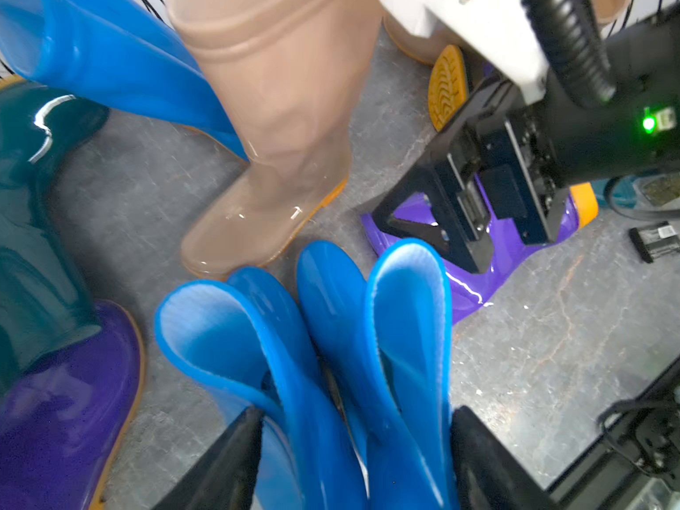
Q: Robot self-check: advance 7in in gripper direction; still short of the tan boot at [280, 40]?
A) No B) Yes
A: A
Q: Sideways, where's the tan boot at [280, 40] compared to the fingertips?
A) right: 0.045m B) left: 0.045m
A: B
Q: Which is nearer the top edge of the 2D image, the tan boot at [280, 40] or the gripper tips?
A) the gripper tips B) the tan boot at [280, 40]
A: B
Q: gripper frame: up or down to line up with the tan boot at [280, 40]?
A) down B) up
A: B
